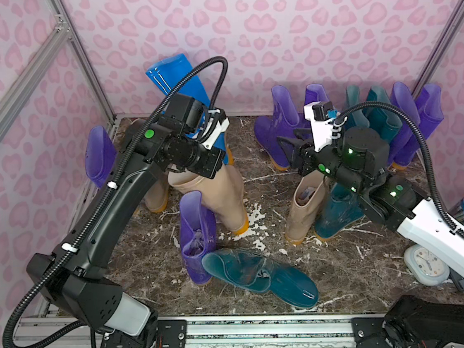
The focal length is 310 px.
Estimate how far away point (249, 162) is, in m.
1.094
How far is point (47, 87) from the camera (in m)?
0.900
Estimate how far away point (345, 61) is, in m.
1.094
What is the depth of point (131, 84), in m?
1.158
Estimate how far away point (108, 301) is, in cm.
44.9
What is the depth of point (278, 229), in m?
0.931
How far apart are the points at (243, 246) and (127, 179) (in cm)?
53.7
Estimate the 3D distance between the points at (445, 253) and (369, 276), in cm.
43.4
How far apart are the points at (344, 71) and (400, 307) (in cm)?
76.1
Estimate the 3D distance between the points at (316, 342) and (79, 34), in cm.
111.6
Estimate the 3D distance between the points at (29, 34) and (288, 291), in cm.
95.6
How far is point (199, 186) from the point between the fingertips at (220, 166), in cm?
7.4
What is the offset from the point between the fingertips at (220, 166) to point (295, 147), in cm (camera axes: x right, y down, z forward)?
15.5, -4.9, -13.1
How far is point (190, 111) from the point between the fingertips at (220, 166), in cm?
21.1
